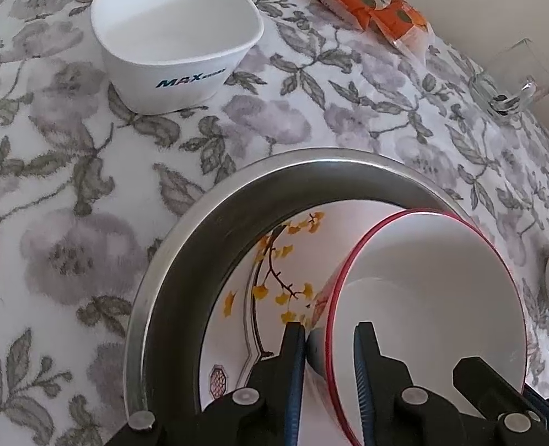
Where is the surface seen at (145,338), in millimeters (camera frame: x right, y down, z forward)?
(-49, 41, 114)

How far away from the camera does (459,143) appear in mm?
321

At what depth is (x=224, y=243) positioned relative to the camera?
0.140m

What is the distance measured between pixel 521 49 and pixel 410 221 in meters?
0.373

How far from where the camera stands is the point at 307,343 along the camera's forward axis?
0.360 ft

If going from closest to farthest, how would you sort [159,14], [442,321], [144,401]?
[144,401] → [442,321] → [159,14]

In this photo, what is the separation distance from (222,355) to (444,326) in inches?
4.52

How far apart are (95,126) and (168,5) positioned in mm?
110

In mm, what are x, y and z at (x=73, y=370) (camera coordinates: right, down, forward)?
(-112, 76, 147)

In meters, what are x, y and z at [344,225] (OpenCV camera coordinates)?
(0.036, 0.001, 0.169)

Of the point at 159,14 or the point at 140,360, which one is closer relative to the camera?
the point at 140,360

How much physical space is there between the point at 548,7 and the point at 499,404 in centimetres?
57.6

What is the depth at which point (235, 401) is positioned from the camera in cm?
7.5

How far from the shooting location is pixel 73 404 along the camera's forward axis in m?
0.140

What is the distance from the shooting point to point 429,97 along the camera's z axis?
33.1 cm

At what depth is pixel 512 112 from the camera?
14.38 inches

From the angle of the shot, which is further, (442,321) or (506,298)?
(442,321)

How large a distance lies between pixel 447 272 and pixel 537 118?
0.595 m

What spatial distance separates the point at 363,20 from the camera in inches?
12.42

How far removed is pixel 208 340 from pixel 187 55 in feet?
0.716

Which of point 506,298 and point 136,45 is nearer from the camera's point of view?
point 506,298

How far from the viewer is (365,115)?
0.932ft

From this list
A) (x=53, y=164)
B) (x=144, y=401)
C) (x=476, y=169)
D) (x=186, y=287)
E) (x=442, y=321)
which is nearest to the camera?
(x=144, y=401)
